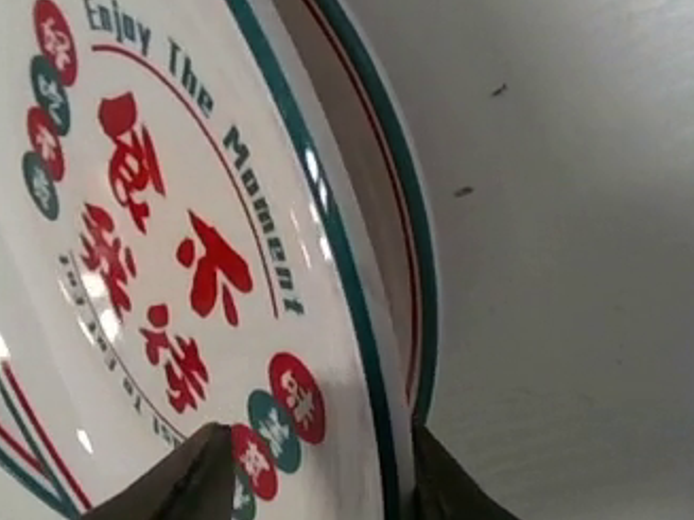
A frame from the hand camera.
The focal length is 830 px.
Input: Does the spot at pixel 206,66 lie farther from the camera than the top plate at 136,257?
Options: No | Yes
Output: No
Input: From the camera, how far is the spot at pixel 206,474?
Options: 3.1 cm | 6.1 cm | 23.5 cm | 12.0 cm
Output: 12.0 cm
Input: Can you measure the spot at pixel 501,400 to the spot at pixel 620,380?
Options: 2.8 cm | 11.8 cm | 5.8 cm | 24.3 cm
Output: 2.8 cm
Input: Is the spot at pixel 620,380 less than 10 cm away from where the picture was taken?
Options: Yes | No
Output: No
